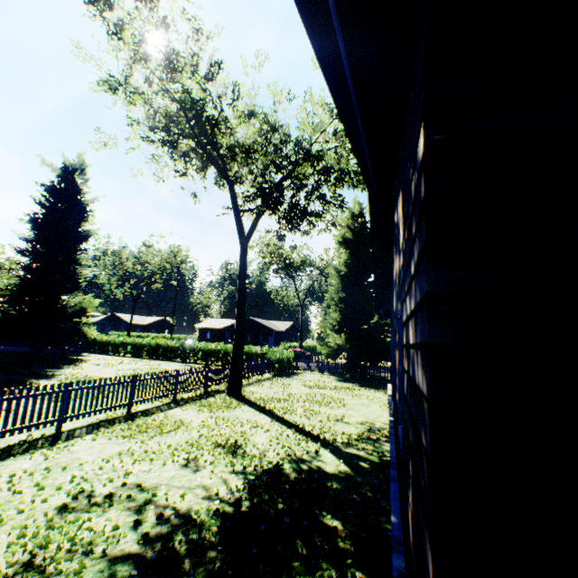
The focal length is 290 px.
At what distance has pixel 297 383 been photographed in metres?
20.4

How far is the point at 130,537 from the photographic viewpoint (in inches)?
171

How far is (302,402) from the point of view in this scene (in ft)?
47.1

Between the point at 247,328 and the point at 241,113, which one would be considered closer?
the point at 241,113

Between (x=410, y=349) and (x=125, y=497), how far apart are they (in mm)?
6172

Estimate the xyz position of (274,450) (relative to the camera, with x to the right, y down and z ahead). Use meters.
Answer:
(-0.41, 4.44, 7.96)

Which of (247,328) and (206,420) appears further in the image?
(247,328)

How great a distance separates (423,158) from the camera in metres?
1.42

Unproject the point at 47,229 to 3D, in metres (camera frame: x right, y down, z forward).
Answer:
(-22.71, -5.56, 27.17)

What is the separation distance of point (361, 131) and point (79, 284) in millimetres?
33244

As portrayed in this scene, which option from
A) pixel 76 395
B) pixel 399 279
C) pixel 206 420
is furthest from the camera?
pixel 206 420

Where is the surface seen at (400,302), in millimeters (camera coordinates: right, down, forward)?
(1404, 165, 3639)

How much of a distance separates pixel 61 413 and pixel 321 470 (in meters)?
7.72

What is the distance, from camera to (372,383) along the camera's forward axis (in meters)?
22.7

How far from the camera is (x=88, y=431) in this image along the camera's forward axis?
866 cm

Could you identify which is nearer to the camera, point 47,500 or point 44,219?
point 47,500

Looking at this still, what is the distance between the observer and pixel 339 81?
1.94 metres

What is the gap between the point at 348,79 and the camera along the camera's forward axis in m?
1.96

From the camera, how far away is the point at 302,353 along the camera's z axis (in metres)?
39.8

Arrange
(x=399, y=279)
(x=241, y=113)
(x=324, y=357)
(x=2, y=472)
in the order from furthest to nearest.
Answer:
1. (x=324, y=357)
2. (x=241, y=113)
3. (x=2, y=472)
4. (x=399, y=279)

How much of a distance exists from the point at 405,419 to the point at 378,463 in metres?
6.03

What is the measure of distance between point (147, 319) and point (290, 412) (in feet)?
249

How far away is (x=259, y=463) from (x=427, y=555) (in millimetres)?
6826
